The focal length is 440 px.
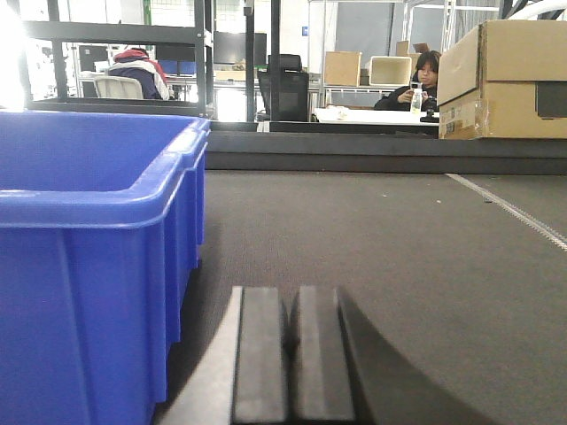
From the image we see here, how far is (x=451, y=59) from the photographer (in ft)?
3.761

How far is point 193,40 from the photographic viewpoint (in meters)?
1.609

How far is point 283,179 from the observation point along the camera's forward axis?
92.7 centimetres

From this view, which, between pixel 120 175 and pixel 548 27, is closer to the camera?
pixel 120 175

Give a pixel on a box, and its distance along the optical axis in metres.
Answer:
(505,81), 0.981 metres

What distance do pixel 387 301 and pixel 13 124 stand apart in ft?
1.492

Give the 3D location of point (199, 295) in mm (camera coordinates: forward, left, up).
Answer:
(462, 89, -102)

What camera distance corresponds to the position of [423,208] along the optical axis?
768mm

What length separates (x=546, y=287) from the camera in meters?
0.502

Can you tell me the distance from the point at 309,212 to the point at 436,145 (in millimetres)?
439

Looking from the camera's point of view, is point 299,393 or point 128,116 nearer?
point 299,393

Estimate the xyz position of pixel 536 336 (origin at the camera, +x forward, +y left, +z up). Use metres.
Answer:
(0.410, -0.234, -0.127)

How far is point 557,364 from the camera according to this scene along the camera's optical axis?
0.373 meters

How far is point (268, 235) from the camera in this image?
0.625 metres

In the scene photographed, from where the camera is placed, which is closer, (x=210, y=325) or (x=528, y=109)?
(x=210, y=325)

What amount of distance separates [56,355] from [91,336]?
0.022m

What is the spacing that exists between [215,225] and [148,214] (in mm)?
440

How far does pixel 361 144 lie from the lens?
98.8 cm
